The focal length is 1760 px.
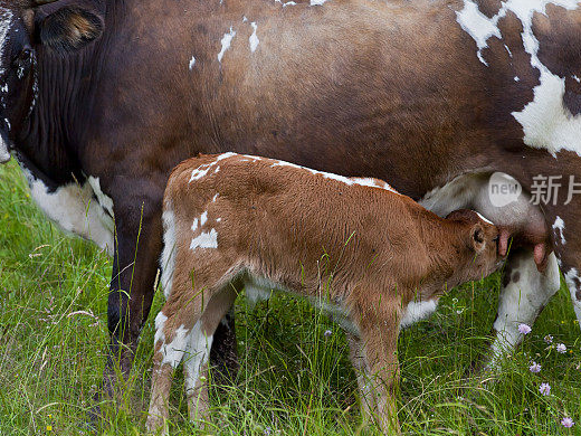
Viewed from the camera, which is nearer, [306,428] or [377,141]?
[306,428]

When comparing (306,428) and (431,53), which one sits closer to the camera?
(306,428)

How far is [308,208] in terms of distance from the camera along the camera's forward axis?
8.59m

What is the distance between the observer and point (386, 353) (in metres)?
8.59

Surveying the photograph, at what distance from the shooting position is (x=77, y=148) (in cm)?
978

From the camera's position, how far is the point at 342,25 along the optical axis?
9.65 m

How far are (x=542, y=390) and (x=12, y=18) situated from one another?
3.43 m

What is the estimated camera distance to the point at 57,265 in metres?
12.1

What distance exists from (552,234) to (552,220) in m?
0.13

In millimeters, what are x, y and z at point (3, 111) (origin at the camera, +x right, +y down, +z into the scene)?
(-1519, -566, 9343)

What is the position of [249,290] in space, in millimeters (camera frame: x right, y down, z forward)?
(-205, 363, 8890)

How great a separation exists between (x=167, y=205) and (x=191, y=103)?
0.89 m

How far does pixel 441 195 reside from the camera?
10054 millimetres

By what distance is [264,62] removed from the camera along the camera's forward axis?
957 cm

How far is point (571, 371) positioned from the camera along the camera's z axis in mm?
9774

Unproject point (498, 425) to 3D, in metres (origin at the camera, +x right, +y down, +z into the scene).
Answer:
(1.00, 0.99, 8.46)

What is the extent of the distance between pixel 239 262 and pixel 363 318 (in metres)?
0.67

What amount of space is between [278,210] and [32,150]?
2.04 m

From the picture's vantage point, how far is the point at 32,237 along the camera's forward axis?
1259cm

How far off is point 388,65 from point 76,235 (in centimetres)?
217
